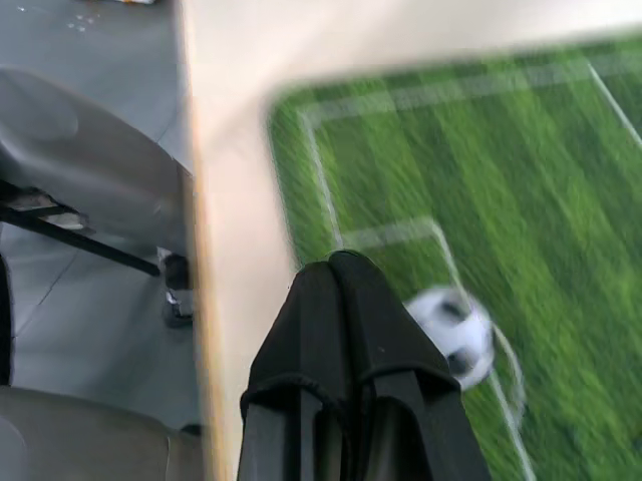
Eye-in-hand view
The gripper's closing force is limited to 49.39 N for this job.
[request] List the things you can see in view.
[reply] I can see a black gripper, a black and white soccer ball, a green mat with white field lines, a pale tabletop, grey chair-like furniture and a grey floor.
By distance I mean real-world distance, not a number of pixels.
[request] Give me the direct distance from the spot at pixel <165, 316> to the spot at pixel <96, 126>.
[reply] Straight line: 62.1 cm.
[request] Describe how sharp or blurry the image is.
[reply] The image is rather blurry, with soft edges across most of the scene.
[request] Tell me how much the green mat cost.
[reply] I can't tell what the mat cost from a photo.
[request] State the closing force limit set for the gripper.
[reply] 49.39 N
